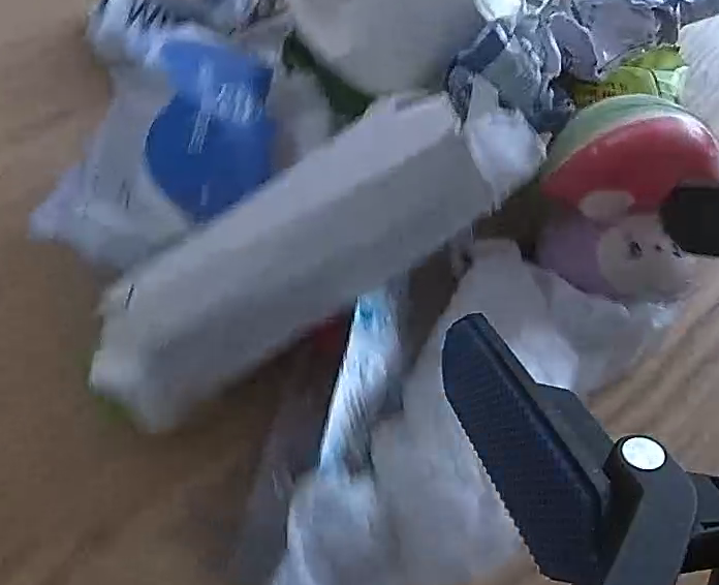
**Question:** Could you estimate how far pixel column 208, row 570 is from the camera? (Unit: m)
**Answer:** approximately 0.165 metres

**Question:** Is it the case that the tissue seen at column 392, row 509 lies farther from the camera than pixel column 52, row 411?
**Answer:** no

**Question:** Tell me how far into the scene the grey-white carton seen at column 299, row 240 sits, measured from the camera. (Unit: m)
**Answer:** approximately 0.137 metres

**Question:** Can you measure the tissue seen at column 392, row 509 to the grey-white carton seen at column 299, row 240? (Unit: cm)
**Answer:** approximately 6.9 centimetres

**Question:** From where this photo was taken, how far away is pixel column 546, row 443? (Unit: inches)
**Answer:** approximately 3.5 inches

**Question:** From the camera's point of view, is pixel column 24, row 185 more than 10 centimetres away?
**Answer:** yes

